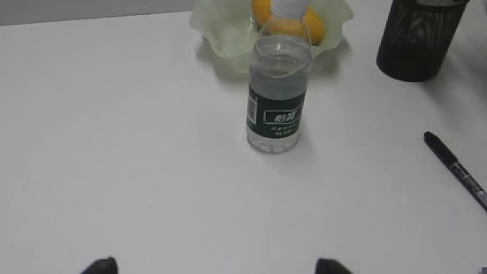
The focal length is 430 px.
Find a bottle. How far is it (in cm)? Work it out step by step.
Pixel: (281, 57)
Endpoints: (251, 63), (308, 71)
Span in the image = sqrt((308 - 251)**2 + (71 - 63)**2) = 58 px
True span ~ 5.4 cm
Distance from the camera = focal length * true span / span in the image = 430 * 5.4 / 58 = 40.0 cm
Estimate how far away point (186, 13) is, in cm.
68.3
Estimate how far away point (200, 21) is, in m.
0.571
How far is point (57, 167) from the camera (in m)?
0.477
